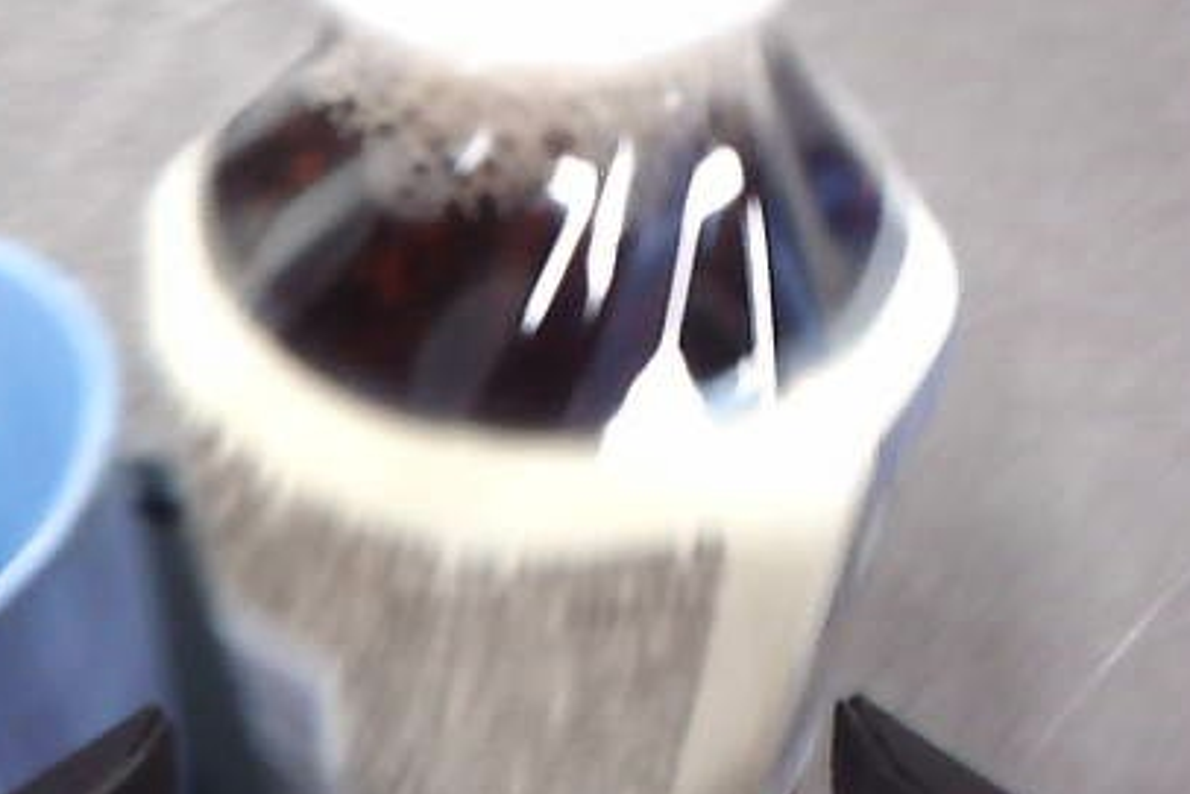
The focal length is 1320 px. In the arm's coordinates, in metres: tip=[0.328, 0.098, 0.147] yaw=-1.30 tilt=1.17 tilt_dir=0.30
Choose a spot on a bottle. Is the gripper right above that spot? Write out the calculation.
Bottle: pixel (552, 309)
Spot straight below the gripper: (511, 747)
Gap right in the image: about 0.004 m
Gap up in the image: about -0.003 m
Image right, in the arm's axes = (cos(yaw), sin(yaw)) = (cos(-1.30), sin(-1.30)) = (0.267, -0.964)
Image up, in the arm's axes = (-sin(yaw), cos(yaw)) = (0.964, 0.267)
Move = gap right * image right + gap up * image up = 0.004 * (0.267, -0.964) + (-0.003) * (0.964, 0.267) = (-0.002, -0.005) m
Goal = tip + move = (0.328, 0.098) + (-0.002, -0.005) = (0.326, 0.093) m
Length of the move = sqrt((-0.002)^2 + (-0.005)^2) = 0.005 m
Lined up (within 0.02 m)? 0.005 < 0.02, so yes
